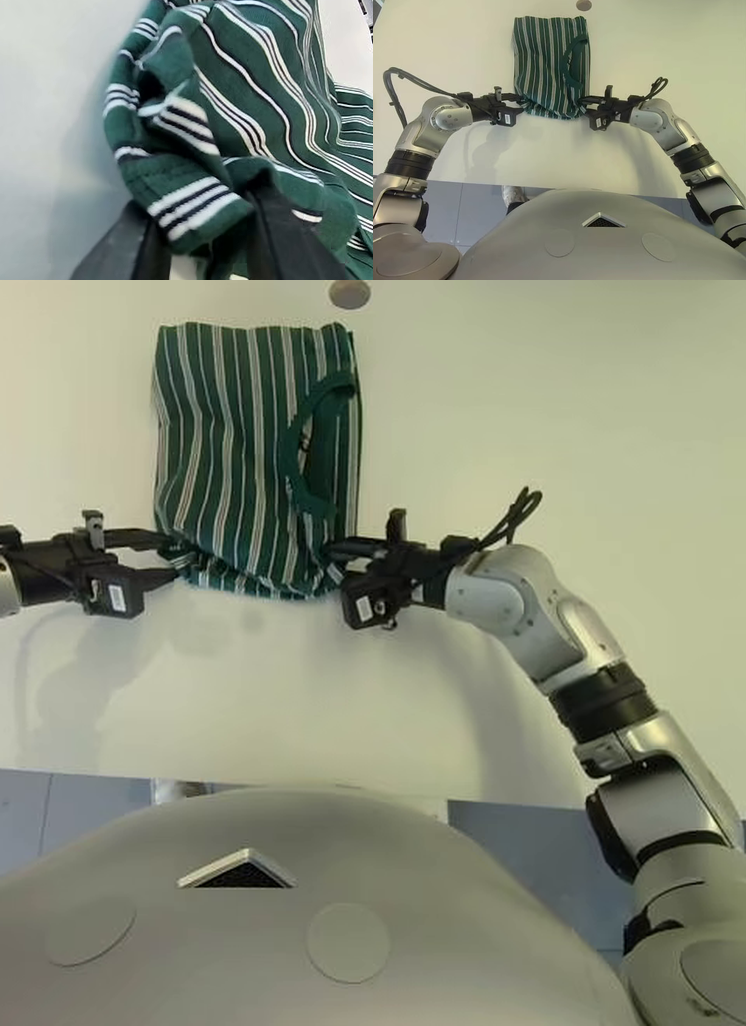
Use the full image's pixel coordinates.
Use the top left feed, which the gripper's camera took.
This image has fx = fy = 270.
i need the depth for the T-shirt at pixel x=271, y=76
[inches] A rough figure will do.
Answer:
5
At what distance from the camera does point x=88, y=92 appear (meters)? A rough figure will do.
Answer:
0.11
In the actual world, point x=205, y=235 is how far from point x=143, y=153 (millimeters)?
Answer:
29
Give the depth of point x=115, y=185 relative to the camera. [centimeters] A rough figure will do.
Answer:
10
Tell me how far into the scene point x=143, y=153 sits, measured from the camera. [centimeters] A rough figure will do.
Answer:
8
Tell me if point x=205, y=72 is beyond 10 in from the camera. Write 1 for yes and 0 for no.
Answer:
0
